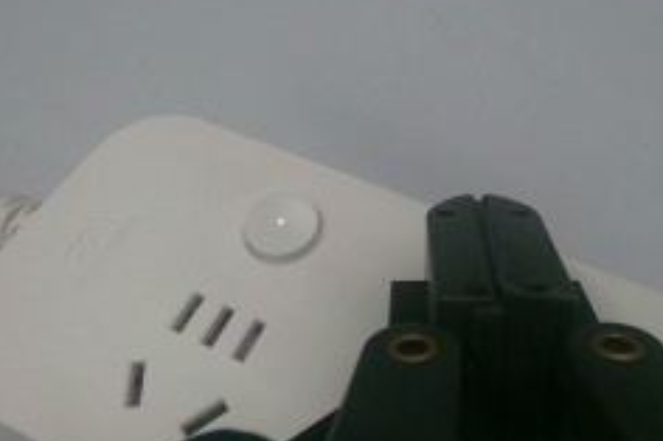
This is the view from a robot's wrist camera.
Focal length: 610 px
At which pixel can you see the strip, and how far away, in millimeters?
x=141, y=310, 106 millimeters

Find a round button. Give the pixel, then the depth in millimeters.
x=282, y=226, 113 millimeters

